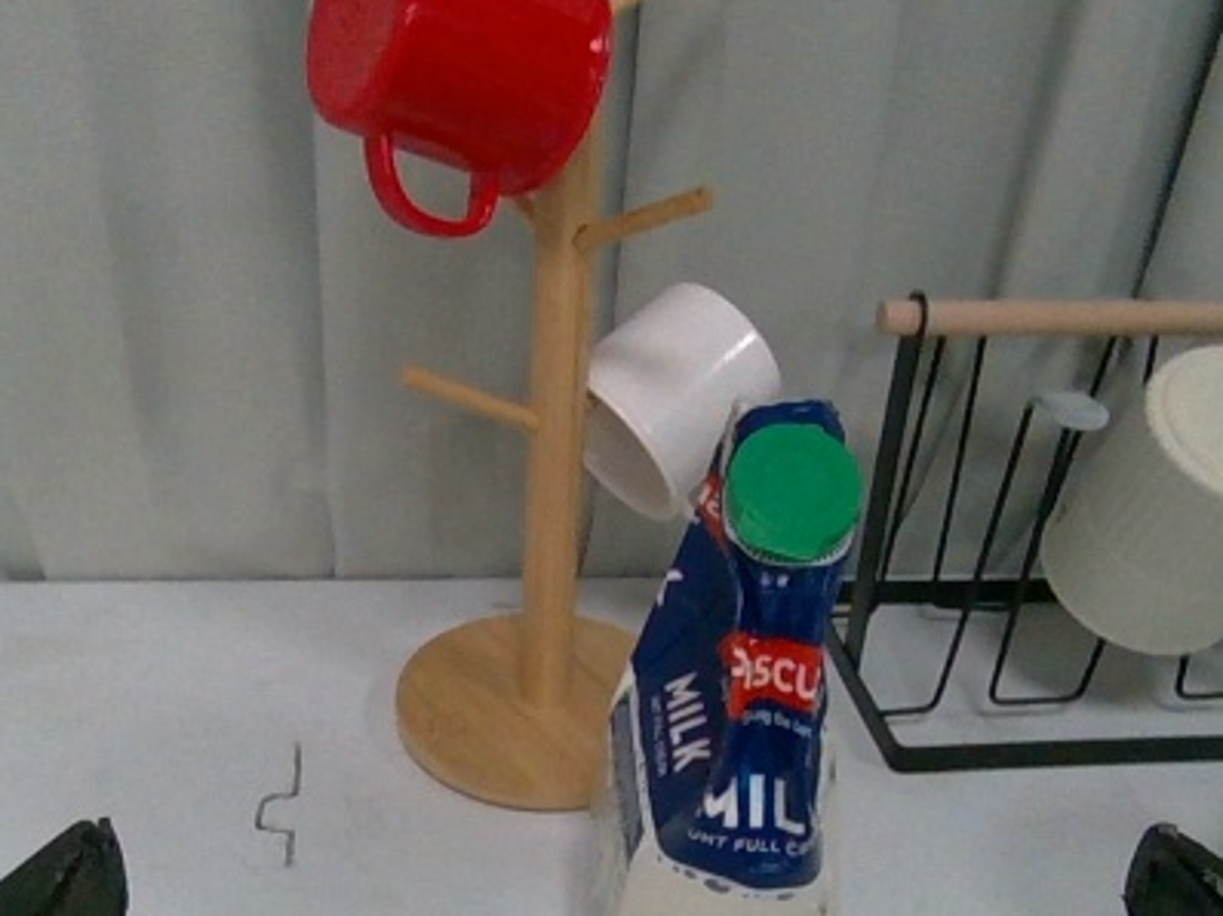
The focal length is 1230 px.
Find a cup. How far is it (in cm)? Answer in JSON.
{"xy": [462, 47], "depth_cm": 33.4}
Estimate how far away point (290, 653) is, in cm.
57.3
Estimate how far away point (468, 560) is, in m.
0.62
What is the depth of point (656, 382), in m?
0.45
